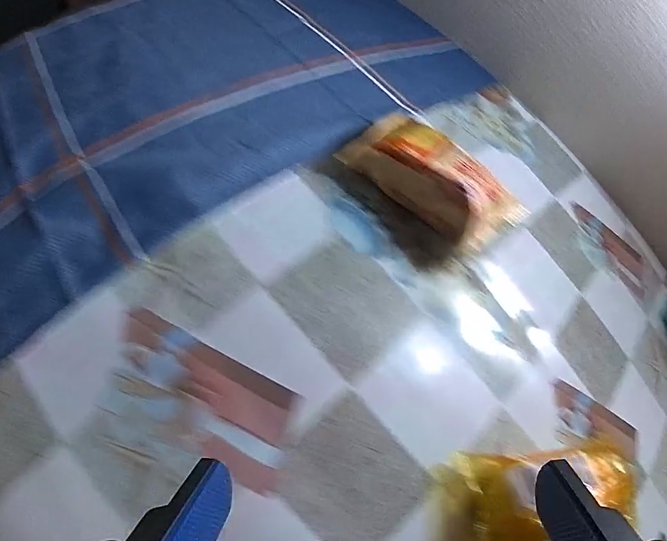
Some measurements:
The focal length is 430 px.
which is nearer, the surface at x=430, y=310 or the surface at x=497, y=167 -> The surface at x=430, y=310.
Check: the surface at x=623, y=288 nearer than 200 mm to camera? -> No.
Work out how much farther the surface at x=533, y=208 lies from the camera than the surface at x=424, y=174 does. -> 68 mm.
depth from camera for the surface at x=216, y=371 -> 187 mm.
